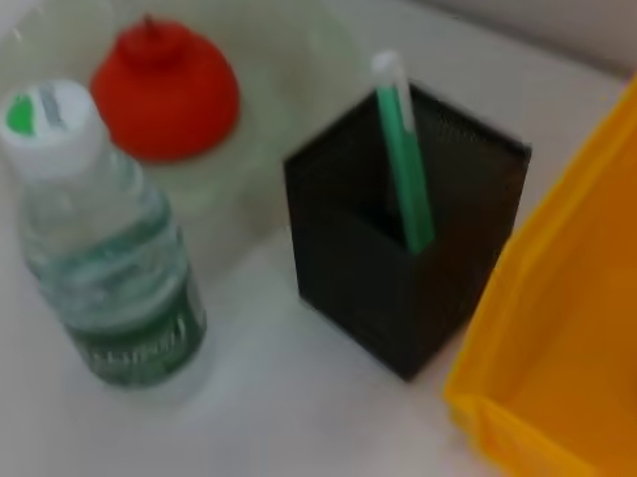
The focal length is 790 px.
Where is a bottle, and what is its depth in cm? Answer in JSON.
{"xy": [103, 251], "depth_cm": 28.7}
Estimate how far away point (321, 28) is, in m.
0.478
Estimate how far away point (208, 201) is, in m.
0.447
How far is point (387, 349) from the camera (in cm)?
35.7
